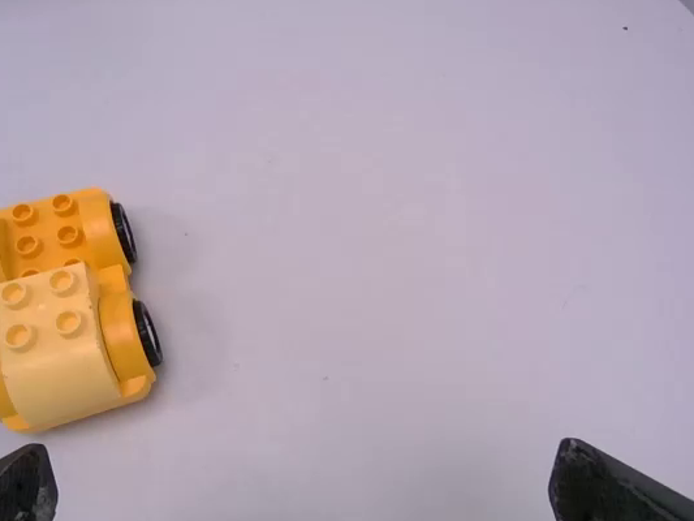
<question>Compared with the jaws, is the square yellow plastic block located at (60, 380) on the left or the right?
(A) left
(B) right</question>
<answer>A</answer>
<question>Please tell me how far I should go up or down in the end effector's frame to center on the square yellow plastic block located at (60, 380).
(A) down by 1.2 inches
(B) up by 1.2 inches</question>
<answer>A</answer>
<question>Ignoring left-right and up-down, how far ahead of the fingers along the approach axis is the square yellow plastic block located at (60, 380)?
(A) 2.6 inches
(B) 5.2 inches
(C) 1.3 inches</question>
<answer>A</answer>
